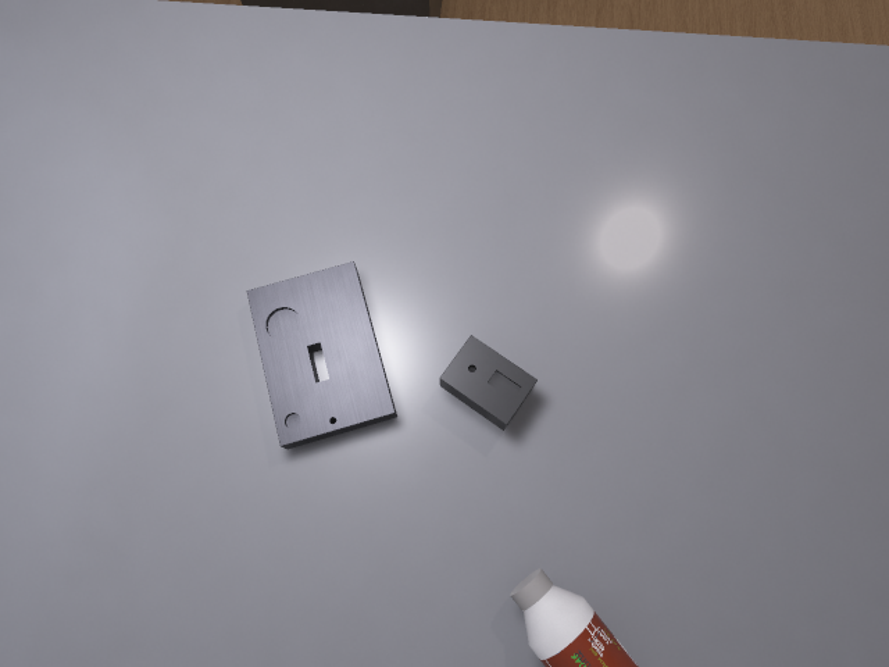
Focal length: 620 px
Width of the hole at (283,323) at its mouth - 3 centimetres
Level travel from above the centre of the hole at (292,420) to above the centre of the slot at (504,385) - 17 centimetres
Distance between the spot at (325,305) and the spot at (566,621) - 30 centimetres
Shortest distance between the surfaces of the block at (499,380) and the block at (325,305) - 4 centimetres
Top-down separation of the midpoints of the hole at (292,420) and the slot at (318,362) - 5 centimetres
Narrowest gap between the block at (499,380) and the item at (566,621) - 11 centimetres
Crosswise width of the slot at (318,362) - 1 centimetre
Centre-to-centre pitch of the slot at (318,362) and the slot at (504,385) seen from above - 15 centimetres
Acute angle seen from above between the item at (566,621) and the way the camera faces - 36°
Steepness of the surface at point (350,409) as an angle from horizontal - 0°
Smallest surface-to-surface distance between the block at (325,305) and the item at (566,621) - 16 centimetres
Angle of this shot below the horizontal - 74°
